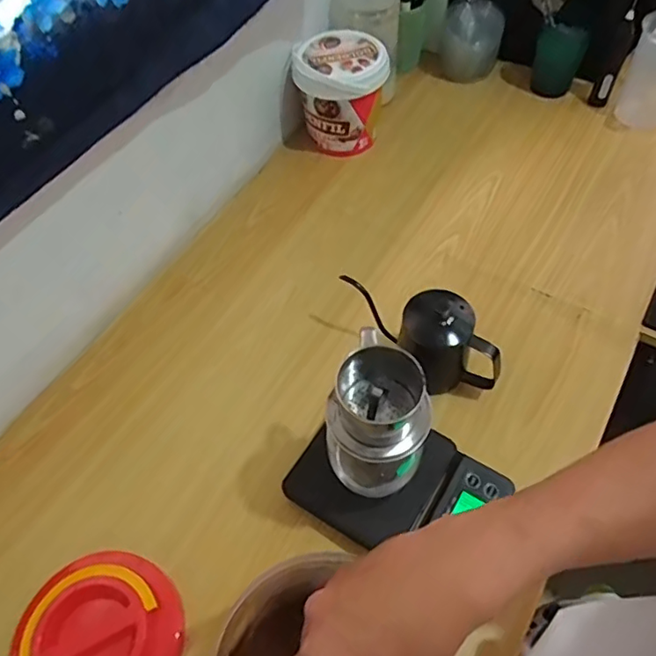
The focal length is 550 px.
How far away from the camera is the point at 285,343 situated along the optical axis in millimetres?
664

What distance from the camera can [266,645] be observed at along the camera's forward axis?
45.2cm

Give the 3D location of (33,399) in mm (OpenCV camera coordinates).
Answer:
(-341, 83, 643)

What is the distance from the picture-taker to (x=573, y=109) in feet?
2.78

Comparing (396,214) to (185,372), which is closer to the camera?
(185,372)

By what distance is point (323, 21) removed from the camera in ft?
2.59

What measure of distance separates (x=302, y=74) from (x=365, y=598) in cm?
64.5

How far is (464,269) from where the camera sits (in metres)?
0.70

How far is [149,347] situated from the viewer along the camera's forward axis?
0.67 m

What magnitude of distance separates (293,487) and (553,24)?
2.479ft

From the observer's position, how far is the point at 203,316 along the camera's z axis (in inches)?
26.77

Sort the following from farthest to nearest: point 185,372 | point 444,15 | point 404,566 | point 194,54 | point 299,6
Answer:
point 444,15 → point 299,6 → point 185,372 → point 194,54 → point 404,566

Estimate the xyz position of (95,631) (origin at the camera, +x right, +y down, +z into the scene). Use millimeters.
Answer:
(-198, 258, 471)

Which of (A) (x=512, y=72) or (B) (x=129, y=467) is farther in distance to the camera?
(A) (x=512, y=72)

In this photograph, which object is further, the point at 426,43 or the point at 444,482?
the point at 426,43

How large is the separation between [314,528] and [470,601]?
0.27 metres

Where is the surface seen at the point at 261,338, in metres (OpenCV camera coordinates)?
(-0.080, 0.013, 0.671)

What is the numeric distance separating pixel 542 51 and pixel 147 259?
66.9 centimetres

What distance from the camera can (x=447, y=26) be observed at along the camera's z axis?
34.72 inches

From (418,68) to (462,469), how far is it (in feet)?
2.25

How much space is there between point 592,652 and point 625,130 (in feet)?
2.43

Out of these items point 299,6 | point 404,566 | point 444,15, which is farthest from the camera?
point 444,15

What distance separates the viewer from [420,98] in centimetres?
89.4
